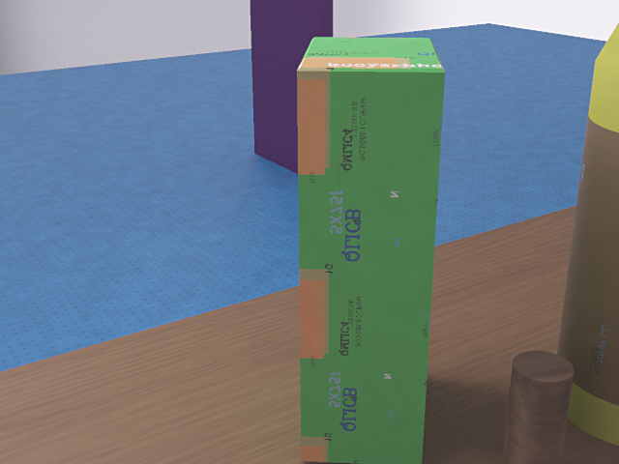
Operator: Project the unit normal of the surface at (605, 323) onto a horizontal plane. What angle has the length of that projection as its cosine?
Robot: 0 deg
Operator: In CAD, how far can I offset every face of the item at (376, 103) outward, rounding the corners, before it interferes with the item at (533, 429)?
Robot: 1.0 inches
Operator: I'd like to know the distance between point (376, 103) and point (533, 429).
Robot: 4.4 inches
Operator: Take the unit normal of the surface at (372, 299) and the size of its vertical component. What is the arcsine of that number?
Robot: 0 deg
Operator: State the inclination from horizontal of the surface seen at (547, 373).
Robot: 0 deg
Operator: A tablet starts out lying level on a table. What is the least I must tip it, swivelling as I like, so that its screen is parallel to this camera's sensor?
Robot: 68 deg
